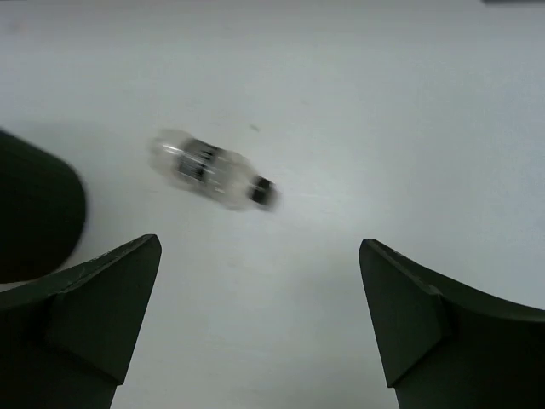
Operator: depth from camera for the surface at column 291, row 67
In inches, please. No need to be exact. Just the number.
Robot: 18
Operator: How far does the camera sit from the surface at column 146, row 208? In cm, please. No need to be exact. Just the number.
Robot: 45
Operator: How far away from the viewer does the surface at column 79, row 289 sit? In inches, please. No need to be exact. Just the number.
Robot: 4
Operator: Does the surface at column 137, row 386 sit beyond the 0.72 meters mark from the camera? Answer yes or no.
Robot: No.
